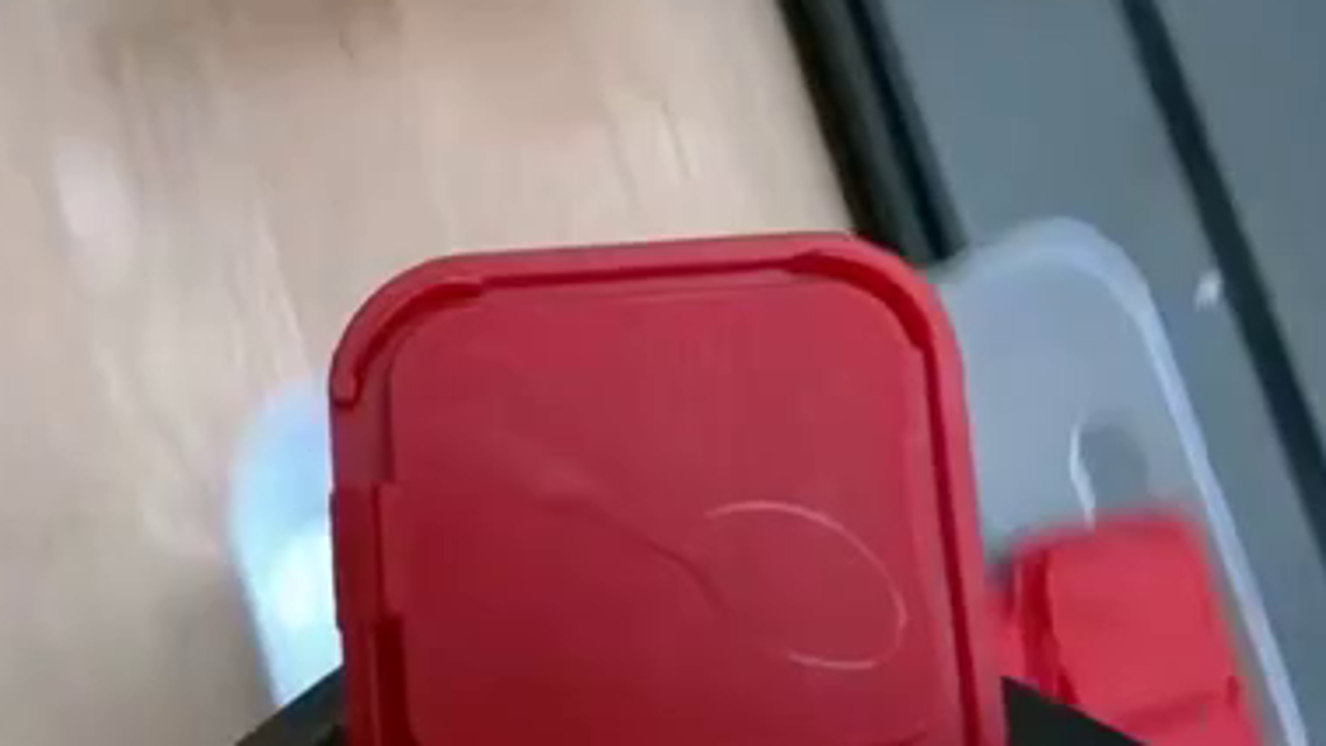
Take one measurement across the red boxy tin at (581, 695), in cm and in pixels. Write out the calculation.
Real span ≈ 4.5 cm
Edges: (347, 710), (993, 671)
Span in pixels = sqrt((993 - 347)^2 + (710 - 671)^2) = 647 px
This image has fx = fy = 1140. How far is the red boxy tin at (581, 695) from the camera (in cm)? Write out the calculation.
Depth = focal length * real span / span in pixels = 1140 * 4.5 / 647 = 7.9 cm
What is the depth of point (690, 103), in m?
0.317
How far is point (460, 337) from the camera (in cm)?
8.0
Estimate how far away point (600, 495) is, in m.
0.079
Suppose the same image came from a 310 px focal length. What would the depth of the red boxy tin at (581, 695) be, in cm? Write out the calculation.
Depth = focal length * real span / span in pixels = 310 * 4.5 / 647 = 2.2 cm
